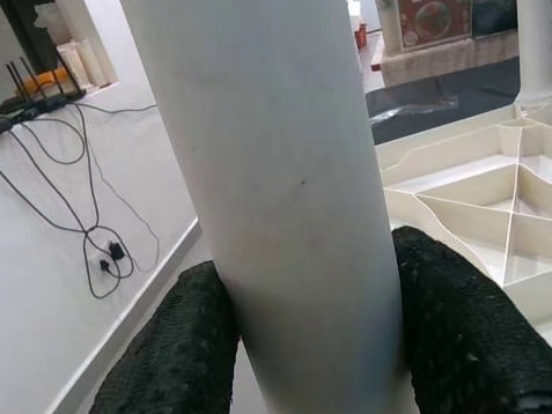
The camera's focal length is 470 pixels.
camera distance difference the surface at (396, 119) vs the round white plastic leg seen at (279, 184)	68cm
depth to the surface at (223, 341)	8cm
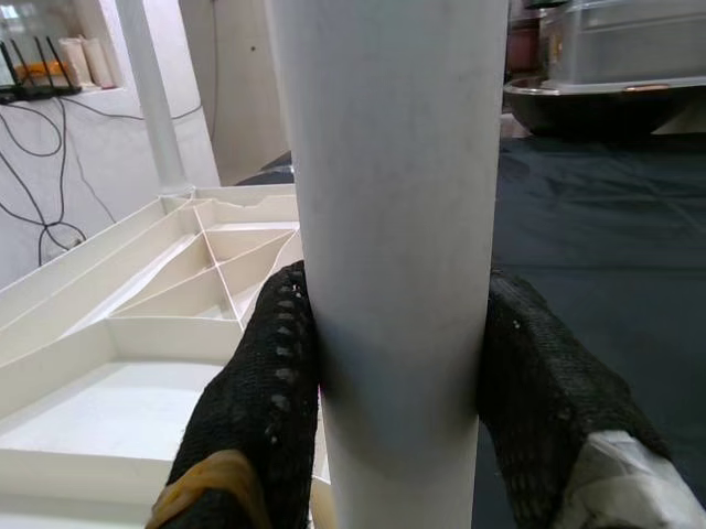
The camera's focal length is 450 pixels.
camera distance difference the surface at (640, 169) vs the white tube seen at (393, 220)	57cm
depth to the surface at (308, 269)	8cm
